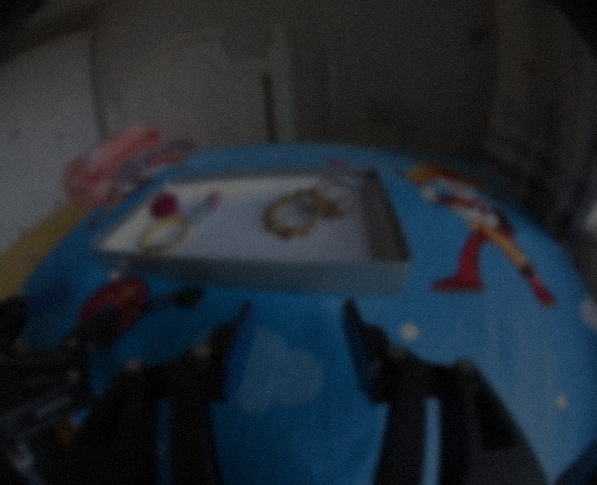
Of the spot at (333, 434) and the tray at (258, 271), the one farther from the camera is the tray at (258, 271).
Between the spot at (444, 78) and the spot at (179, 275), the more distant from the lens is the spot at (444, 78).
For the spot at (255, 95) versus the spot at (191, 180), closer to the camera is the spot at (191, 180).
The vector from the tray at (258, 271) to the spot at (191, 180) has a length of 22.8 cm.
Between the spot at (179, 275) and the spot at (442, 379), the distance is 18.1 cm.
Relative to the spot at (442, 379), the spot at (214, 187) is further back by 23.3 cm.
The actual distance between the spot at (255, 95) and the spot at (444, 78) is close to 67.7 cm.
